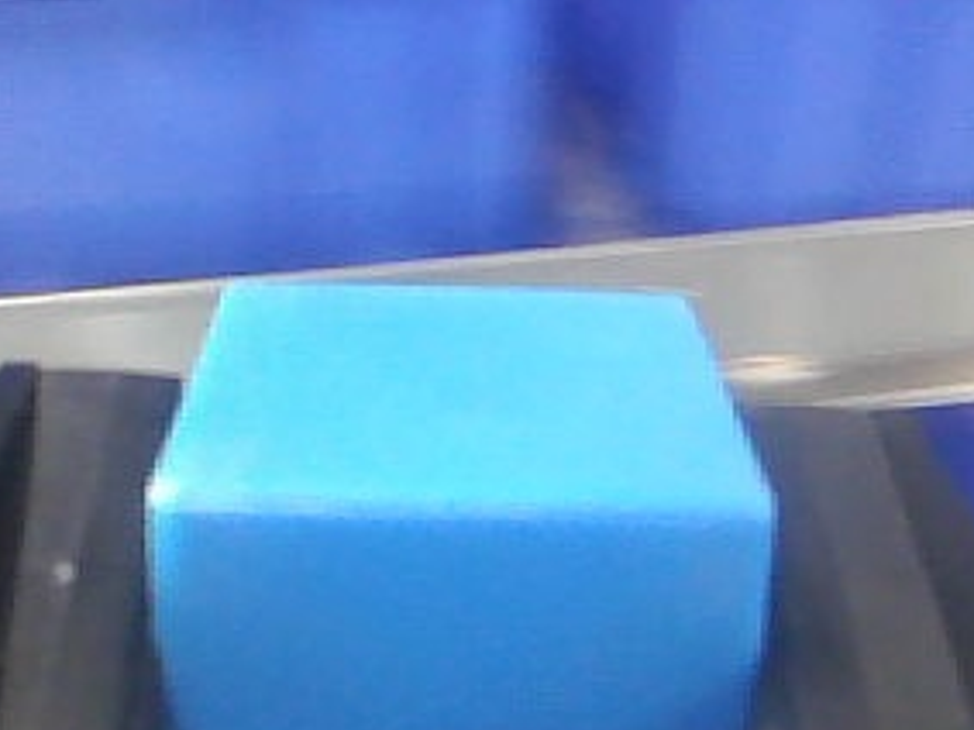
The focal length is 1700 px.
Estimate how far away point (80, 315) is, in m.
0.666
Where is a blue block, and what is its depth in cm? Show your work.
Pixel: (466, 525)
Edges: (163, 652), (758, 652)
Span in pixels = 758 - 163 = 595 px
Real span: about 3.4 cm
Depth = focal length * real span / span in pixels = 1700 * 3.4 / 595 = 9.7 cm
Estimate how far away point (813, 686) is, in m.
0.088
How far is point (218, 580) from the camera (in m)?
0.094
